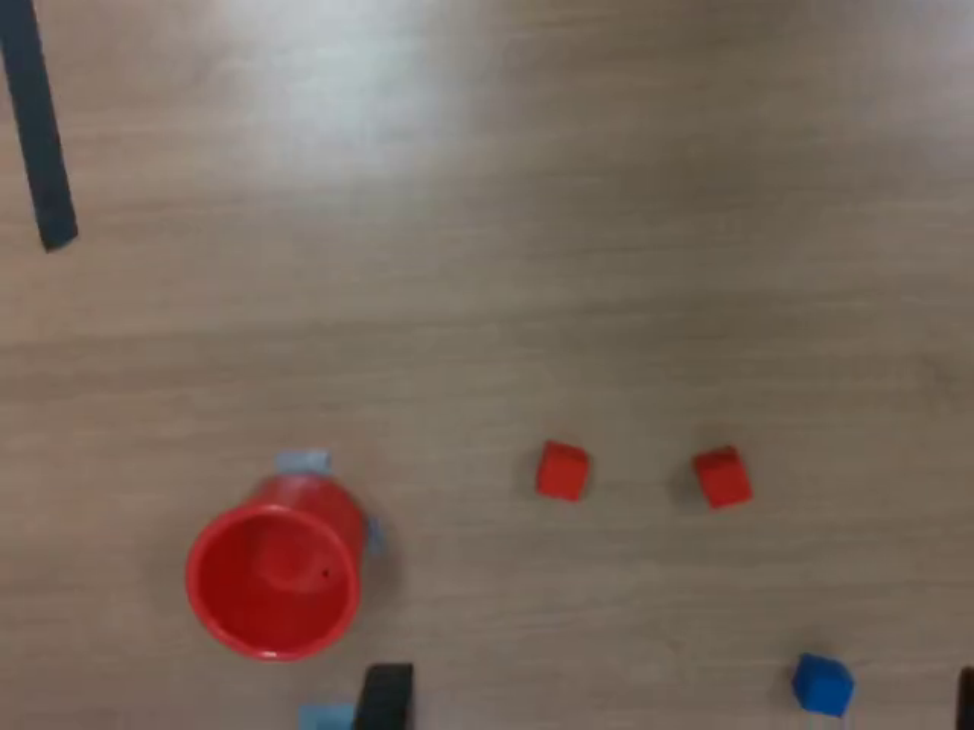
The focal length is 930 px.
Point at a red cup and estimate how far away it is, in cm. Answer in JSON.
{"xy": [271, 569], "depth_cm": 58.3}
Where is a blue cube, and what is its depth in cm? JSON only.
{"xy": [824, 683], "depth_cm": 56.6}
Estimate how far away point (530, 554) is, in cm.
58.2
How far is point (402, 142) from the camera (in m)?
0.523
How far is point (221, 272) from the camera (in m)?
0.545
